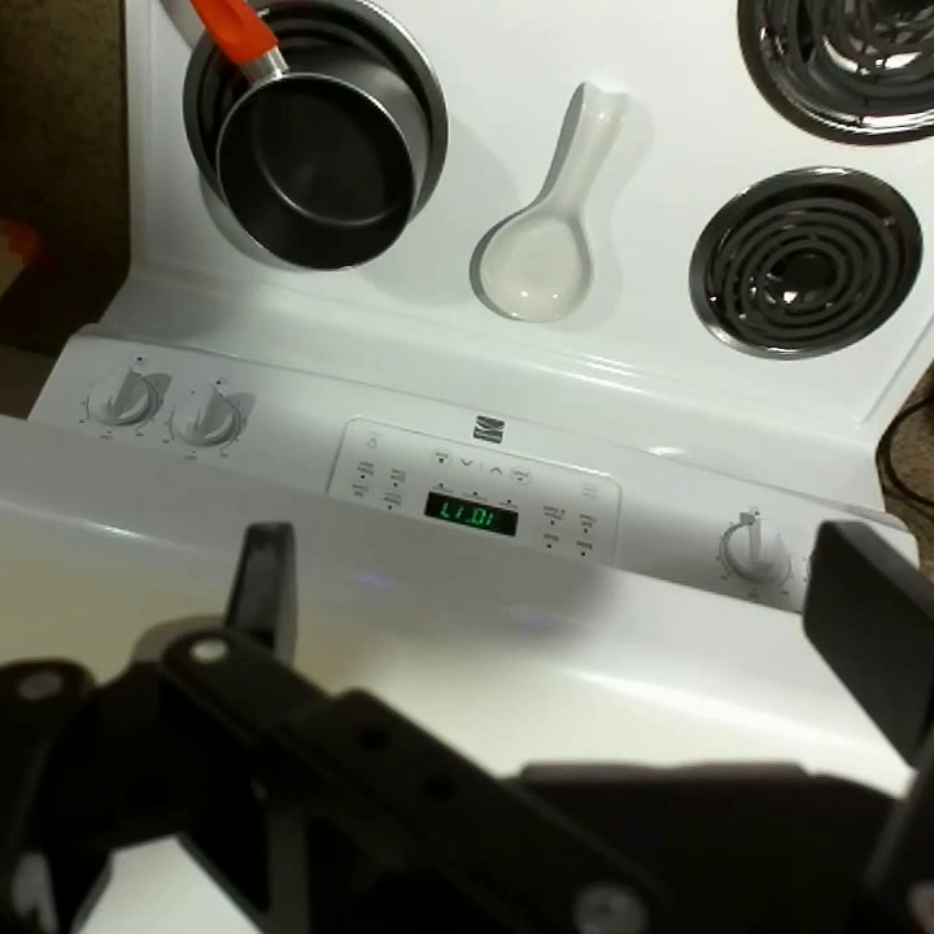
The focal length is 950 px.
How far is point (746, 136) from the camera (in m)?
0.777
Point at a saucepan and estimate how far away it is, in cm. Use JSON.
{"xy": [326, 131], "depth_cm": 80.7}
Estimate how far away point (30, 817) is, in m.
0.089
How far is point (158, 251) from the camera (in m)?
0.940
